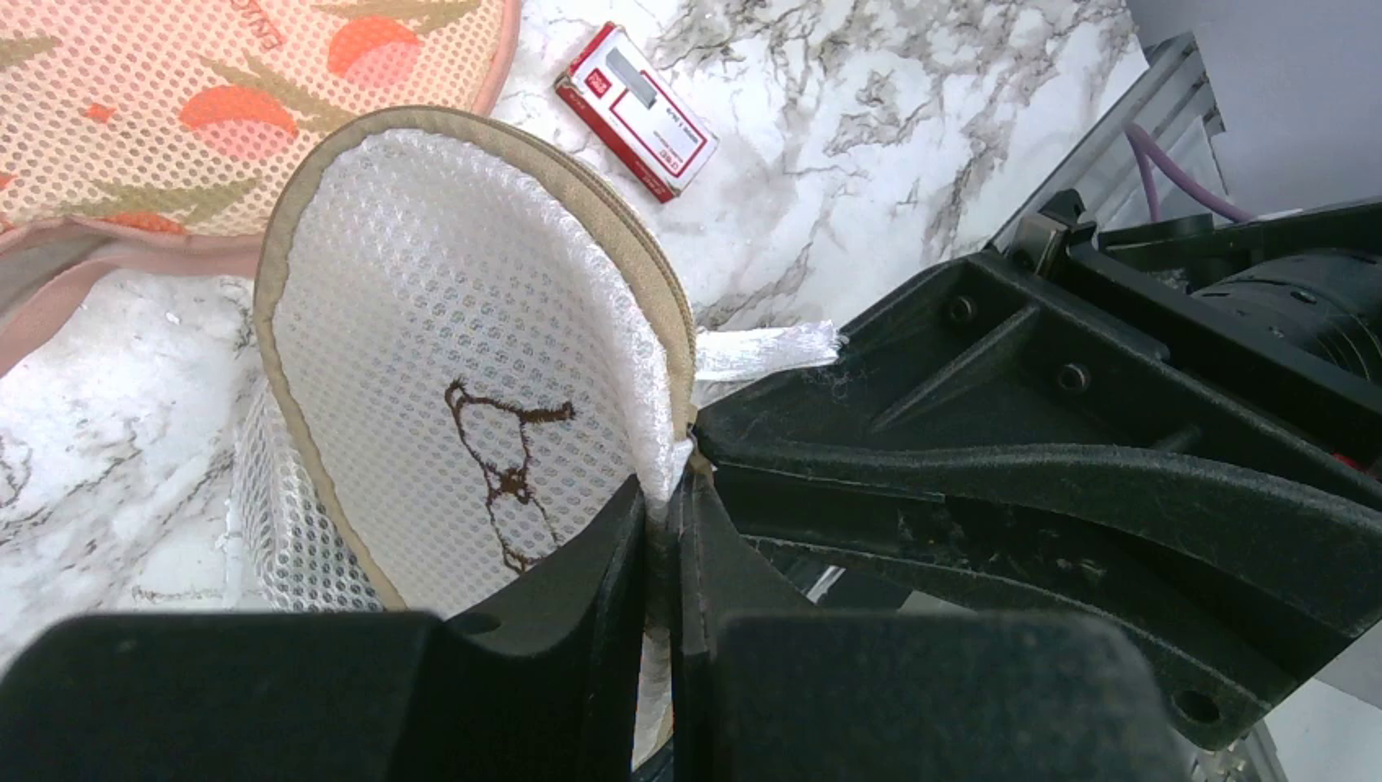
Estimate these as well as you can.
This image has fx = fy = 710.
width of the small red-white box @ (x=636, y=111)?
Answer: Roughly 1.5 in.
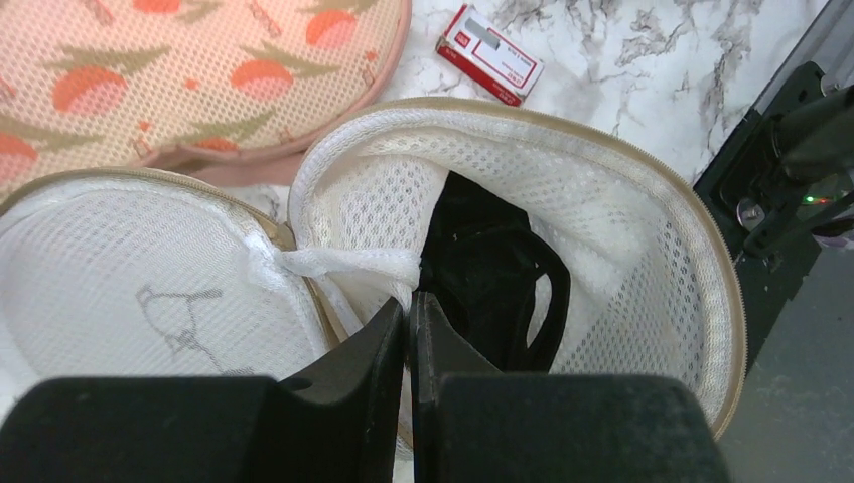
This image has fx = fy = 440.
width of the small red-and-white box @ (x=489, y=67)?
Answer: Roughly 1.5 in.
